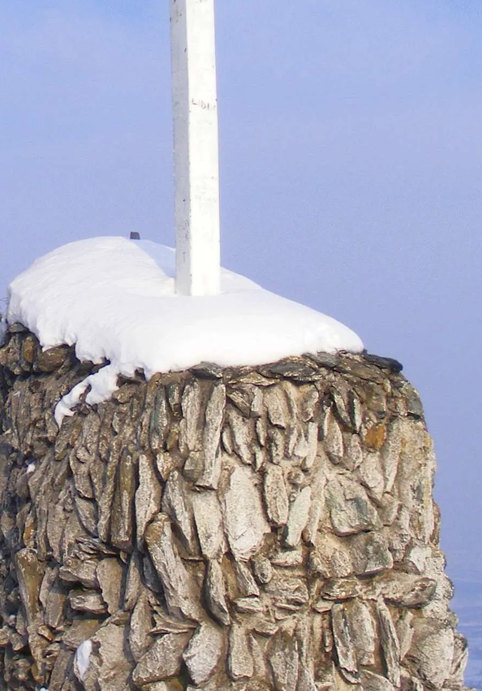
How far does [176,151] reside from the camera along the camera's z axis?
8.37m

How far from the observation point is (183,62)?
8.23 m

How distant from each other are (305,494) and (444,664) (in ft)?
3.92

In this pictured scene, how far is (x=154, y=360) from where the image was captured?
24.8ft

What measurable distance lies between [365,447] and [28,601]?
217cm

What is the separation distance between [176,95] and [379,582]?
3230 millimetres

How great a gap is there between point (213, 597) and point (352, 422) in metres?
1.25

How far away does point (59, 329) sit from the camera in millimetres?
8303

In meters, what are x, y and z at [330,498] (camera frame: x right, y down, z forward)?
(0.49, 0.84, 7.40)

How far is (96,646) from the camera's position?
24.2ft

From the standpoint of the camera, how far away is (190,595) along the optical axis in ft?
23.6

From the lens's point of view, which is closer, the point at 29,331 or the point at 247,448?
the point at 247,448

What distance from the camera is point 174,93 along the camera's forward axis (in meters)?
8.35

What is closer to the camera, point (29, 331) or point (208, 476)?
point (208, 476)

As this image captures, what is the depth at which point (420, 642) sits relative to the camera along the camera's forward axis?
7419 millimetres

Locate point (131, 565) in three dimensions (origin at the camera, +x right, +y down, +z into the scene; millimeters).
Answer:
(-609, 1215, 7395)

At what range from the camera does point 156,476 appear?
7.33 meters

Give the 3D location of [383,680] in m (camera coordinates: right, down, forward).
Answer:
(0.75, 1.77, 7.20)

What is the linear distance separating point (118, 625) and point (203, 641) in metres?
0.57

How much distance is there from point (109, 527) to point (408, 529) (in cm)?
166
